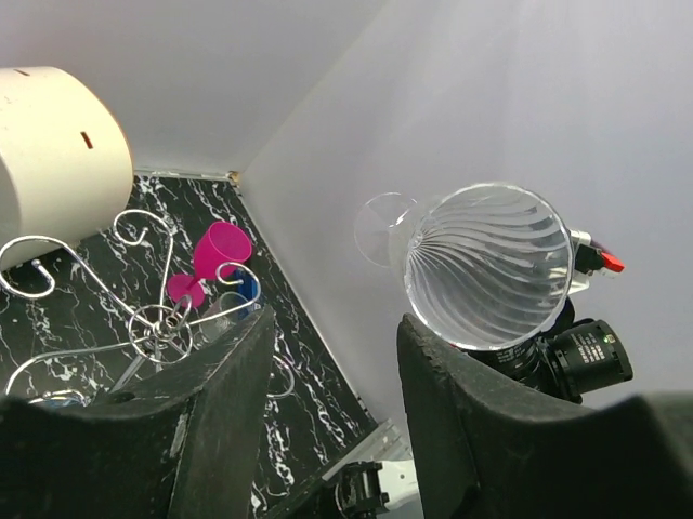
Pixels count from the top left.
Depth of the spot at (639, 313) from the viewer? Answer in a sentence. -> Along the camera's viewing axis, the spot at (639, 313) is 0.668 m out.
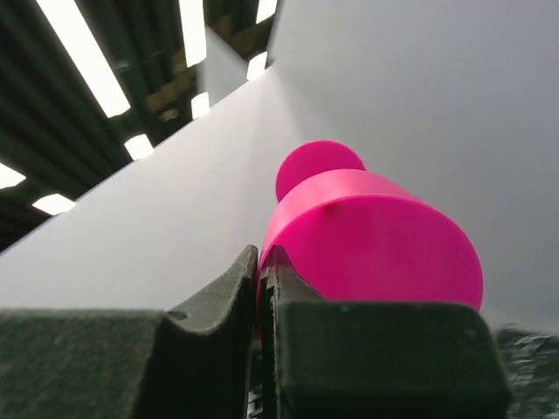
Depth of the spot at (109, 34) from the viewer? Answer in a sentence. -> Along the camera's viewing axis, the spot at (109, 34) is 2.026 m out.
